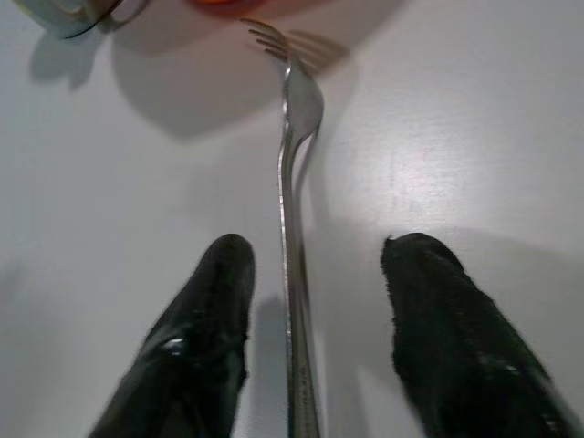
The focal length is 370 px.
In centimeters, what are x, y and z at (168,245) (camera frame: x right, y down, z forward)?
(-4.9, 1.1, 14.5)

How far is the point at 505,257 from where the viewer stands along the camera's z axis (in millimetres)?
102

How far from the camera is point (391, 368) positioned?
0.100 metres

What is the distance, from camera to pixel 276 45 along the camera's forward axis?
16.2cm

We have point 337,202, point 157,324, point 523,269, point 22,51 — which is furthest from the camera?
point 22,51

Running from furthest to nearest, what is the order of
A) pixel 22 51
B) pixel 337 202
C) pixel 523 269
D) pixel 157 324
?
1. pixel 22 51
2. pixel 337 202
3. pixel 523 269
4. pixel 157 324

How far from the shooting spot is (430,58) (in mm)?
133

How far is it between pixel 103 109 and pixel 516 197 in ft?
0.643

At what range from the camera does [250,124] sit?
0.152m

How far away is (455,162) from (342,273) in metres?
0.050

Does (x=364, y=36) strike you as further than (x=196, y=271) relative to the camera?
Yes

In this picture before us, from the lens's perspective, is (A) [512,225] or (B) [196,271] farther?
(A) [512,225]

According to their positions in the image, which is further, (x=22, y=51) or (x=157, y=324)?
(x=22, y=51)

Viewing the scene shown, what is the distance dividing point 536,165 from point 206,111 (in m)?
0.128

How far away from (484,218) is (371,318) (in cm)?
4.4

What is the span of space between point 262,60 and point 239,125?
0.034 metres

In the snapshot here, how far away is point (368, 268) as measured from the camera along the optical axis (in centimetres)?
11.4

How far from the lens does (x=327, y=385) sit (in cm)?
10.4

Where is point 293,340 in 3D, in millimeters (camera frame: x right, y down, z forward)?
(0, 32, 97)

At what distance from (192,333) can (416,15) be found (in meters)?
0.140

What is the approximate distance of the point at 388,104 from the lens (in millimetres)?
133

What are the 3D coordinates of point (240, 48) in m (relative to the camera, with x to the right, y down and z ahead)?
(-0.025, -0.079, 0.172)

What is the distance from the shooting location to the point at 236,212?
138 mm
